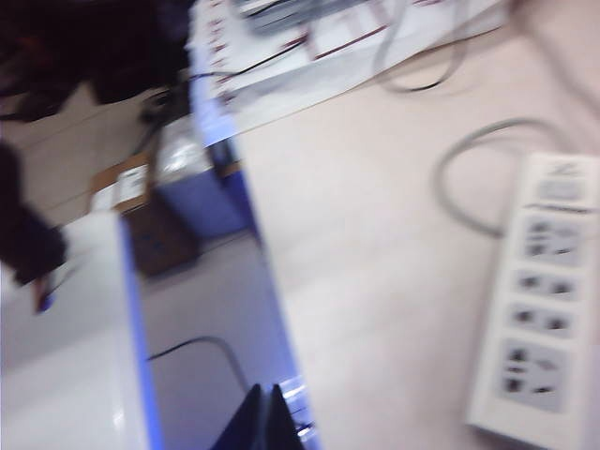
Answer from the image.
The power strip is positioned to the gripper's right.
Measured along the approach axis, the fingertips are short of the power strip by 9 cm.
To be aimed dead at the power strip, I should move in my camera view down.
